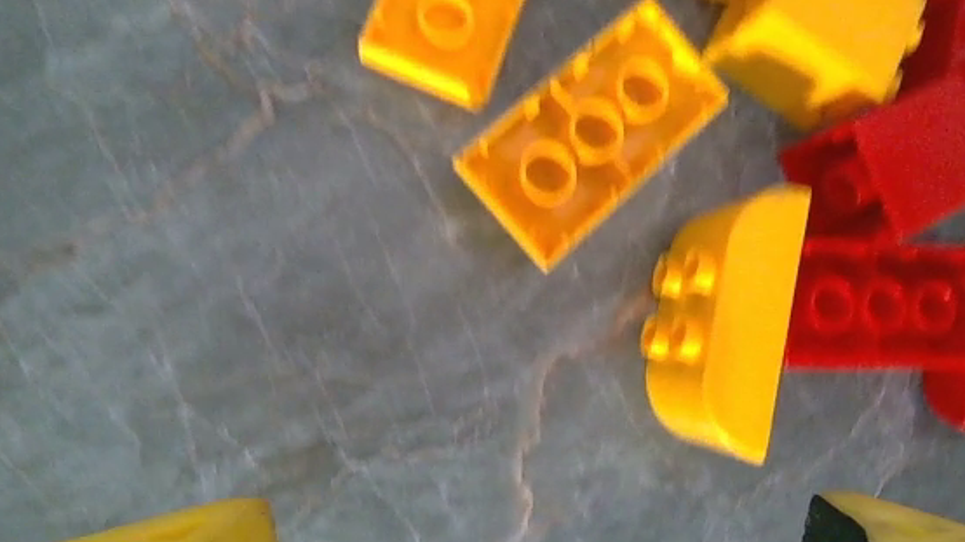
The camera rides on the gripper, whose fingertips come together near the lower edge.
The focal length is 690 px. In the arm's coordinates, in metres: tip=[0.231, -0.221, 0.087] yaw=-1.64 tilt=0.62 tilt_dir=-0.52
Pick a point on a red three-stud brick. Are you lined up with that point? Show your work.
Red three-stud brick: at (890, 302)
Going straight down, the gripper lands at: (444, 449)
Error right in the picture ≈ 0.115 m
Error up in the picture ≈ 0.035 m
Picture right, in the arm's axes = (cos(yaw), sin(yaw)) = (cos(-1.64), sin(-1.64)) = (-0.069, -0.998)
Picture up, in the arm's axes = (-sin(yaw), cos(yaw)) = (0.998, -0.069)
Move = error right · picture right + error up · picture up = 0.115 · (-0.069, -0.998) + 0.035 · (0.998, -0.069) = (0.027, -0.117) m
New position = tip + move = (0.231, -0.221) + (0.027, -0.117) = (0.258, -0.338) m
Distance to move = √(0.027² + (-0.117)²) = 0.120 m
Lined up (within 0.02 m)? 0.120 ≥ 0.02, so no
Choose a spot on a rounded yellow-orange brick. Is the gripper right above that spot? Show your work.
Rounded yellow-orange brick: at (725, 318)
Going straight down, the gripper lands at: (444, 449)
Error right in the picture ≈ 0.058 m
Error up in the picture ≈ 0.030 m
Picture right, in the arm's axes = (cos(yaw), sin(yaw)) = (cos(-1.64), sin(-1.64)) = (-0.069, -0.998)
Picture up, in the arm's axes = (-sin(yaw), cos(yaw)) = (0.998, -0.069)
Move = error right · picture right + error up · picture up = 0.058 · (-0.069, -0.998) + 0.030 · (0.998, -0.069) = (0.026, -0.060) m
New position = tip + move = (0.231, -0.221) + (0.026, -0.060) = (0.257, -0.281) m
Distance to move = √(0.026² + (-0.060)²) = 0.065 m
Lined up (within 0.02 m)? 0.065 ≥ 0.02, so no
